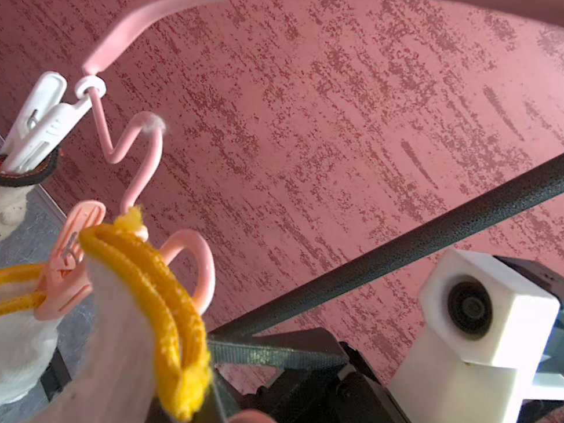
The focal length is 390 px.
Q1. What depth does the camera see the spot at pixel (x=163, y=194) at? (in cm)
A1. Somewhere near 56.3 centimeters.

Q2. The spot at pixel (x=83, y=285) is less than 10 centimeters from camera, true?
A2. No.

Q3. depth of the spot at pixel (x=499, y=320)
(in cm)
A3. The spot at pixel (x=499, y=320) sits about 16.1 centimeters away.

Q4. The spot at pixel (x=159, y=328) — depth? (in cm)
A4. I'd say 9.0 centimeters.

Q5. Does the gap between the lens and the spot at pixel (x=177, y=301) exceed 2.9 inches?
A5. Yes.

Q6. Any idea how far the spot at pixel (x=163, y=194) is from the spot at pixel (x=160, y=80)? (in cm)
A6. ~16.0 centimeters

